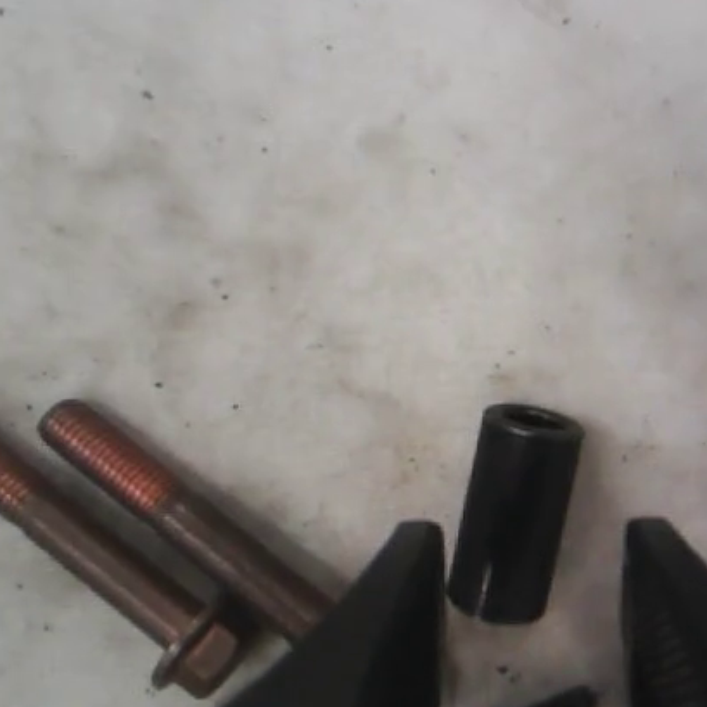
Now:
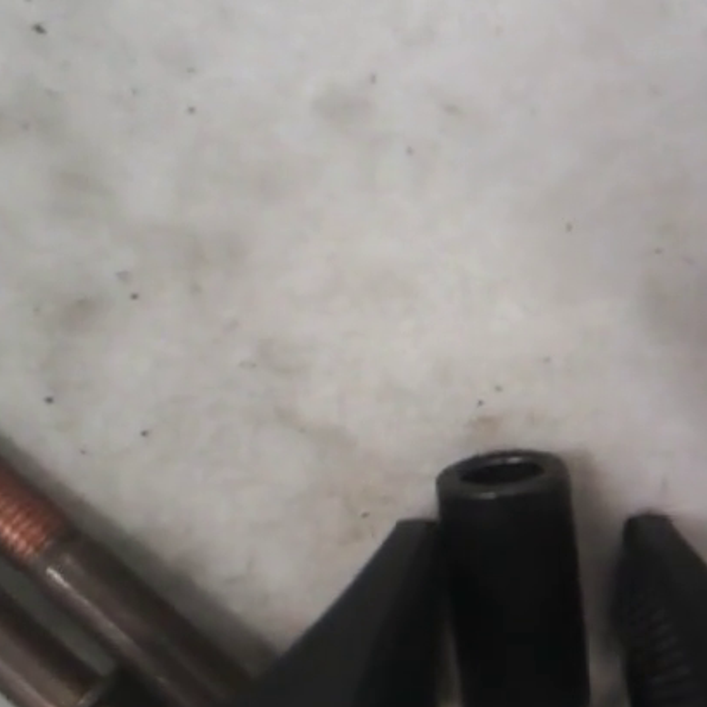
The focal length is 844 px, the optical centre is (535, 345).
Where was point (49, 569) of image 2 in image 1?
[166, 516]
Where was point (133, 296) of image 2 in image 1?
[224, 297]
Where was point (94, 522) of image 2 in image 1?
[196, 481]
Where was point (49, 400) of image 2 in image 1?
[158, 385]
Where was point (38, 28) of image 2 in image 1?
[146, 94]
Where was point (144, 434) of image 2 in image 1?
[235, 408]
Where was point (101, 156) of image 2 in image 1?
[194, 190]
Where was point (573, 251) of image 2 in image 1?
[563, 240]
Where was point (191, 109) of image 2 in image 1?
[264, 149]
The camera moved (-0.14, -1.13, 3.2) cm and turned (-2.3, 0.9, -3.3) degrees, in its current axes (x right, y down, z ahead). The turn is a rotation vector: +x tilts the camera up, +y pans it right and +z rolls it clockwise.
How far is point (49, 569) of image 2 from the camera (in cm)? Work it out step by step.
Same point in image 1: (166, 516)
Lens distortion: small
Corrected for the turn = (166, 516) rotated by (2.3, -0.9, 3.3) degrees = (144, 460)
Parallax in y = 460 - 569 = -109 px
Pixels from centre = 460 - 345 = 115 px
Depth = (focal length × move down - pixels from centre × move ahead) / parallax = (844 × (-1.13) - 115 × 3.2) / (-109) = (-953.72 - 368) / (-109) = -1321.72 / (-109) = 12.1 cm
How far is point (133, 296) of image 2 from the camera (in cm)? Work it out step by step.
Same point in image 1: (224, 297)
Lens distortion: small
Corrected for the turn = (224, 297) rotated by (2.3, -0.9, 3.3) degrees = (212, 244)
Parallax in x = 212 - 133 = 79 px
Pixels from centre = 212 - 535 = -323 px
Depth = (focal length × move right - pixels from centre × move ahead) / parallax = (844 × (-0.14) - (-323) × 3.2) / 79 = (-118.16 - (-1033.6)) / 79 = 915.44 / 79 = 11.6 cm
